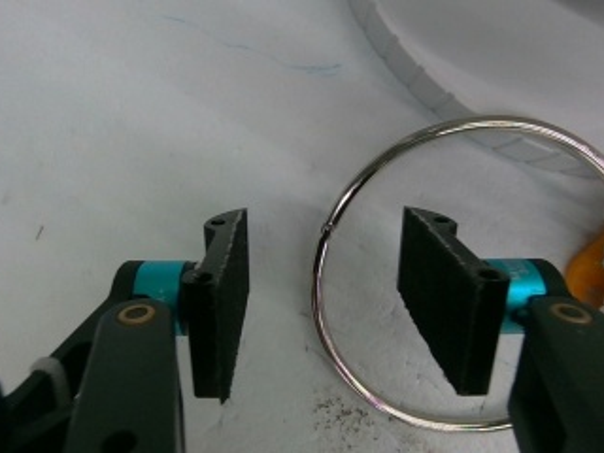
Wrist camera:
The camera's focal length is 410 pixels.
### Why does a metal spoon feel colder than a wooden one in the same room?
Metal conducts heat away from your hand faster than wood does.

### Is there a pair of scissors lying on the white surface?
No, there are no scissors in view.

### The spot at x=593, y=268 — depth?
about 11.6 cm

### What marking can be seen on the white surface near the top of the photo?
There is a thin, wavy blue line on it.

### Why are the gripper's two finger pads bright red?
They're black, not red.

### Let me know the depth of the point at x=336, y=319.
about 12.0 cm

